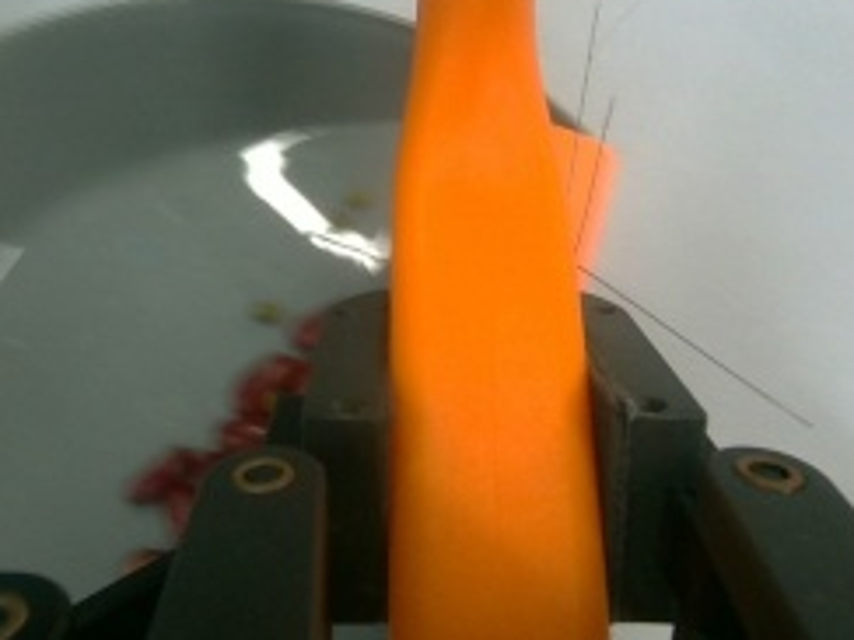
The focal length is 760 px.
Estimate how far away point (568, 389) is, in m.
0.083
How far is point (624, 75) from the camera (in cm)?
19.1
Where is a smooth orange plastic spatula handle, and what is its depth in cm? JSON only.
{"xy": [498, 596], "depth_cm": 7.4}
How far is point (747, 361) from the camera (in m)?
0.159
